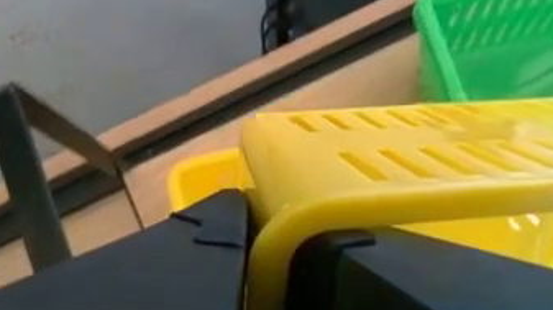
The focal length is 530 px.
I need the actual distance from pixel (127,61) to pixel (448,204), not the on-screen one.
1141 millimeters
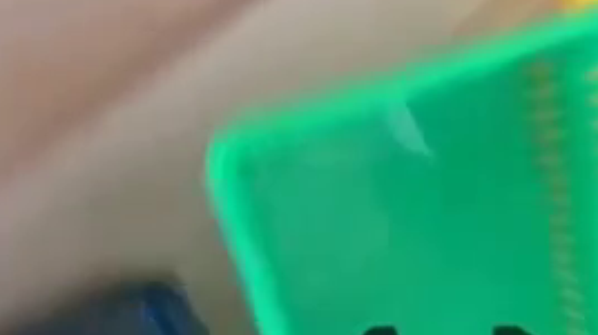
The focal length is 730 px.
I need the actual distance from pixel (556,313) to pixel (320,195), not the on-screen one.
105 millimeters
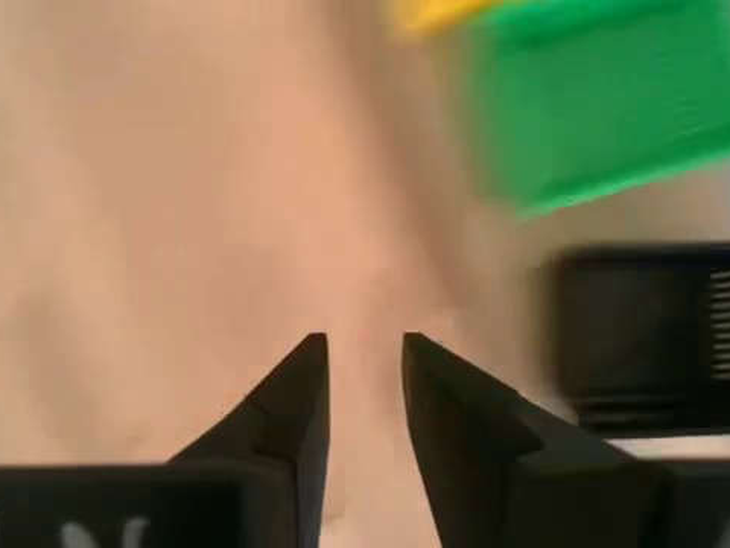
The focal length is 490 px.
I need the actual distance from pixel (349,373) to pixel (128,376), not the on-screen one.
168 millimeters
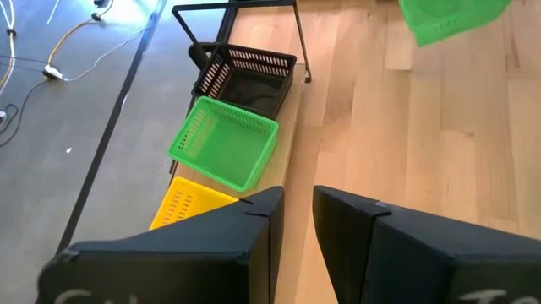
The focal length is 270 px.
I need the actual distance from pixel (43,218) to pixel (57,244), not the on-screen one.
208 millimeters
